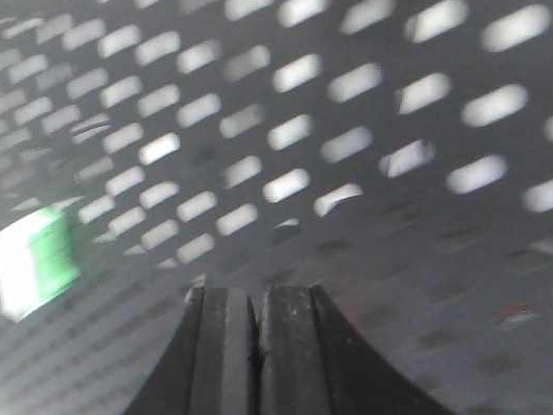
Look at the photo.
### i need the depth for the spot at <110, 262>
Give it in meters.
0.211 meters.

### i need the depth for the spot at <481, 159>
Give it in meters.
0.128 meters.

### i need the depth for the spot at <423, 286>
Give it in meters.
0.147 meters.

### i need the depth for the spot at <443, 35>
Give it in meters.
0.123 meters.

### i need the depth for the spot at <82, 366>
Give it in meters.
0.249 meters.

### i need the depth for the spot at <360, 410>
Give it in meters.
0.071 meters.

